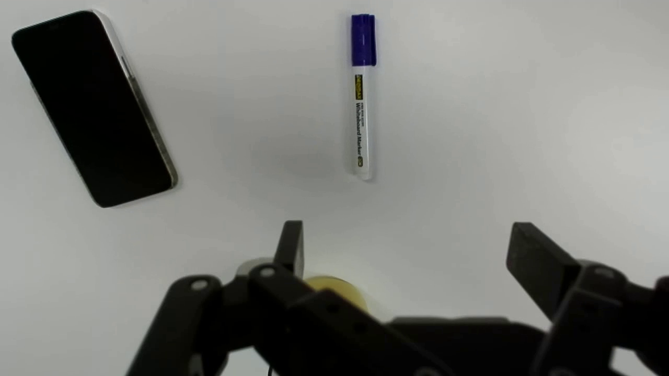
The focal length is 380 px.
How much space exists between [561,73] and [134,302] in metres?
0.44

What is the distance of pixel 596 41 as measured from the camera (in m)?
0.32

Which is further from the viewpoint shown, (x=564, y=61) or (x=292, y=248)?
(x=564, y=61)

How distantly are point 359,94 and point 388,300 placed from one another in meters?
0.21

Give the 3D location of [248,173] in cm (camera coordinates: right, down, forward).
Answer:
(-7.8, -1.4, 33.9)

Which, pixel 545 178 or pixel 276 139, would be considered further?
pixel 545 178

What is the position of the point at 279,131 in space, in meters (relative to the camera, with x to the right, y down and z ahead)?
(-0.049, -0.050, 0.329)

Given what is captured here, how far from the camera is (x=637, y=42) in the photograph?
32.2 cm

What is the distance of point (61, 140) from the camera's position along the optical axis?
1.027 feet

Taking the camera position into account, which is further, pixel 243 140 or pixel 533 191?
pixel 533 191

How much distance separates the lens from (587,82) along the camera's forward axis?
330 millimetres

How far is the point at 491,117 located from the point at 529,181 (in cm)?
7.4

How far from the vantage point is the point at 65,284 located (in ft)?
1.19

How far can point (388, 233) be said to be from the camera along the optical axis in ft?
1.20

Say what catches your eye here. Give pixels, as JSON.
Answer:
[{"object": "cup", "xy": [339, 290]}]

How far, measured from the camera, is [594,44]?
320 millimetres

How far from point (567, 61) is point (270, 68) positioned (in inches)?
9.80

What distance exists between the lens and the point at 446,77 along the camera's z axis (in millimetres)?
322
